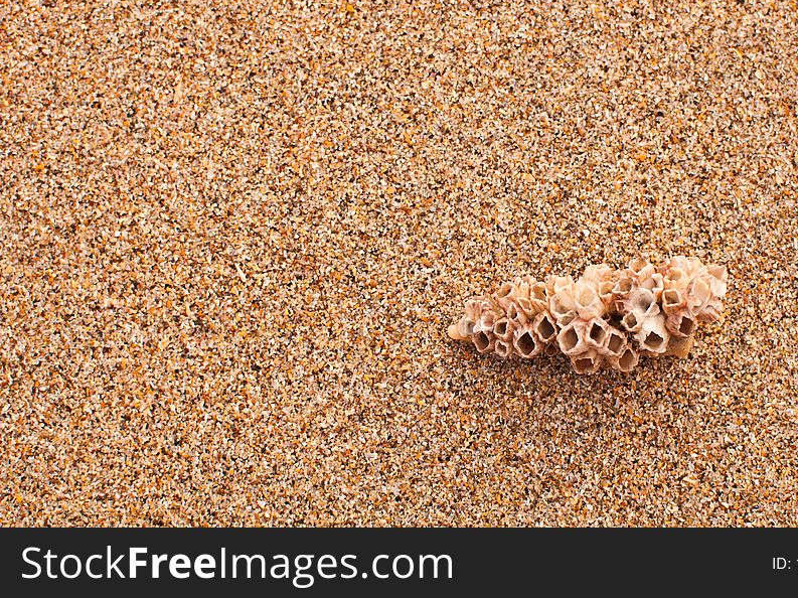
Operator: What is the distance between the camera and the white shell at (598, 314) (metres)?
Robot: about 0.271 metres
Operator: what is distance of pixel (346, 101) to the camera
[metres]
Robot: about 0.295 metres
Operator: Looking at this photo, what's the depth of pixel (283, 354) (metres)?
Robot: about 0.284 metres
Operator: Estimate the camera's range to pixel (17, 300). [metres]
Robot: about 0.284 metres
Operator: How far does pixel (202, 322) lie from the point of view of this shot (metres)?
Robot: about 0.284 metres
